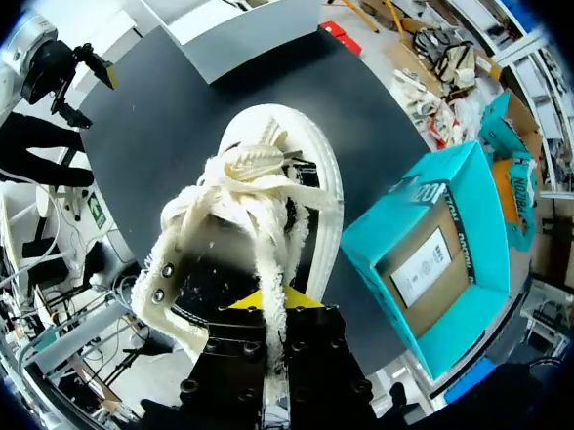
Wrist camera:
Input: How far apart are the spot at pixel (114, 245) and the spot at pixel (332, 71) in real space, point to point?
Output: around 121.5cm
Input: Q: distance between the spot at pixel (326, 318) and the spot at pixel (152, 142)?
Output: around 45.2cm
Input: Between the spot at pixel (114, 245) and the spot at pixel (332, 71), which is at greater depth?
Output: the spot at pixel (114, 245)
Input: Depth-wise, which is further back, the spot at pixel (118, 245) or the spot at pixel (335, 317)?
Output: the spot at pixel (118, 245)
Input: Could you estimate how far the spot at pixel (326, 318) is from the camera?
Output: around 8.4cm
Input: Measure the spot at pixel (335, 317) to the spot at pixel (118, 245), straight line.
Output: around 121.3cm
